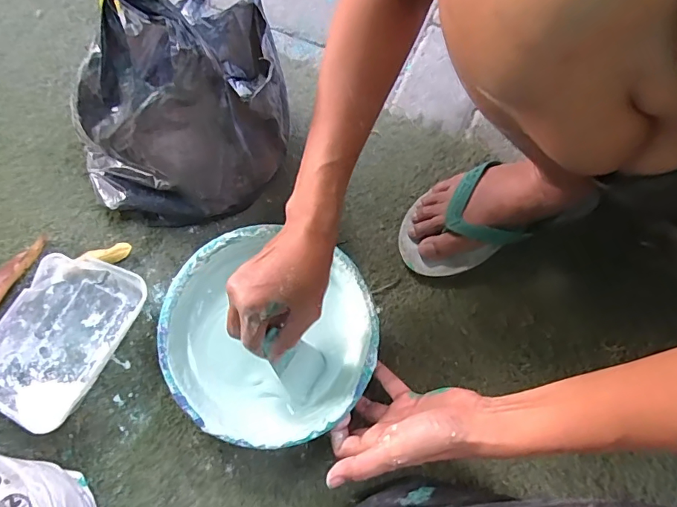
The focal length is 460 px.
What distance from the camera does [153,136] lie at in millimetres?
420

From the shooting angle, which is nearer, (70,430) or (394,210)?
(70,430)

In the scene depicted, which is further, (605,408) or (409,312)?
(409,312)

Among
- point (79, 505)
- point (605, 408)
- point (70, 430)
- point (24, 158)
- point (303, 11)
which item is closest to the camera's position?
point (605, 408)

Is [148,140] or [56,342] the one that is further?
[56,342]

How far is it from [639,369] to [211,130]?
15.52 inches

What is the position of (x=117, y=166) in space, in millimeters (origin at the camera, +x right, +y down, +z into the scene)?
(-250, -98, 499)

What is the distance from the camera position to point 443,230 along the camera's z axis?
514 mm

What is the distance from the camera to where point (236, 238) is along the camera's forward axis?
45.3 cm

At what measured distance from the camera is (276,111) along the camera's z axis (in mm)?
468

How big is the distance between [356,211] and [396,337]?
6.02 inches

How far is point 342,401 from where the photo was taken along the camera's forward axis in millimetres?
416

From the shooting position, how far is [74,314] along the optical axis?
0.480 m

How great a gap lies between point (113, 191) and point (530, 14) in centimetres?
45.5

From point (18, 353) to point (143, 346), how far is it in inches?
5.08

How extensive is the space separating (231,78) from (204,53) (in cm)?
20.0

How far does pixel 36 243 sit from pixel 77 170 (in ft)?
0.337

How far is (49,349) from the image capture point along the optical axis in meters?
0.469

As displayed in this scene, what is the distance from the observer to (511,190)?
51.2cm

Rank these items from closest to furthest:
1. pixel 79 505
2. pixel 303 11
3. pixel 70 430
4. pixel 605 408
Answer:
pixel 605 408, pixel 79 505, pixel 70 430, pixel 303 11

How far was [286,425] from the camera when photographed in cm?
41.4

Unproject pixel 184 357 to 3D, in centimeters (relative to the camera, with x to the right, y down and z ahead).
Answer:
(-14.4, 9.6, 42.2)

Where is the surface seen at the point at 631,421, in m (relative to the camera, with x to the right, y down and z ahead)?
(0.189, 0.109, 0.319)
